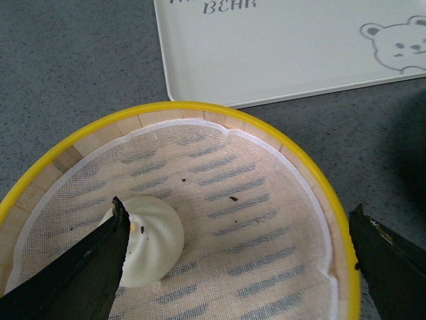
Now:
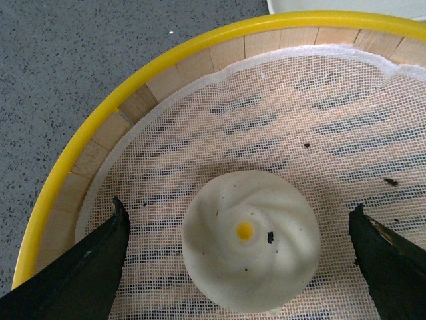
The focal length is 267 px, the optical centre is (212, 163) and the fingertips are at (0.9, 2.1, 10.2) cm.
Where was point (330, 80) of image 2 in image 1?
[198, 138]
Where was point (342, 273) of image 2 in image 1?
[203, 258]
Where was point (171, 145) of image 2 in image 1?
[93, 186]
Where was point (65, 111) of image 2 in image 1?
[10, 167]
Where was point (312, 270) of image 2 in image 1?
[174, 252]
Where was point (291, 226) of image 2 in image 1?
[157, 224]
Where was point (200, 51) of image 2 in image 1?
[109, 124]
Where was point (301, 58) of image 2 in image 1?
[177, 126]
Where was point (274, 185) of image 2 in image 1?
[153, 202]
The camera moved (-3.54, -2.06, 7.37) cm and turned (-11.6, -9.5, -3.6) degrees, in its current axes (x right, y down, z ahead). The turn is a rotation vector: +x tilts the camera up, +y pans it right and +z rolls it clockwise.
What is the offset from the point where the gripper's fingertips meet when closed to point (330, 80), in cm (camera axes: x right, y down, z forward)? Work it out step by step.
Same point in image 1: (198, 138)
Lens distortion: small
Without the rotation = (198, 138) rotated by (11.6, 9.5, 3.6) degrees = (246, 82)
Shift in x = 246 − 330 = -84 px
Pixels from centre = 246 − 212 = 34 px
Depth = (focal length × move right − pixels from centre × move ahead) / shift = (267 × (-3.54) − 34 × 7.37) / (-84) = (-945.18 − 250.58) / (-84) = -1195.76 / (-84) = 14.2 cm
Right of the camera = (x − centre x) × depth / focal length = (330 − 212) × 14.2 / 267 = 6.3 cm
Down from the camera = (y − centre y) × depth / focal length = (80 − 163) × 14.2 / 267 = -4.4 cm
From the fingertips = (right, down, depth) − fingertips = (6.3, -4.4, 14.2) − (0.9, 2.1, 10.2) = (5.4, -6.5, 4.0) cm
If I closed now, would that point be between the fingertips? no
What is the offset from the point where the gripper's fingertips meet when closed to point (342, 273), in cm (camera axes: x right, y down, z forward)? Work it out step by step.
Same point in image 1: (203, 258)
Lens distortion: small
Without the rotation = (203, 258) rotated by (11.6, 9.5, 3.6) degrees = (243, 201)
Shift in x = 243 − 342 = -99 px
Pixels from centre = 243 − 212 = 31 px
Depth = (focal length × move right − pixels from centre × move ahead) / shift = (267 × (-3.54) − 31 × 7.37) / (-99) = (-945.18 − 228.47) / (-99) = -1173.65 / (-99) = 11.9 cm
Right of the camera = (x − centre x) × depth / focal length = (342 − 212) × 11.9 / 267 = 5.8 cm
Down from the camera = (y − centre y) × depth / focal length = (273 − 163) × 11.9 / 267 = 4.9 cm
From the fingertips = (right, down, depth) − fingertips = (5.8, 4.9, 11.9) − (0.9, 2.1, 10.2) = (4.9, 2.8, 1.7) cm
If I closed now, would that point be between the fingertips? no
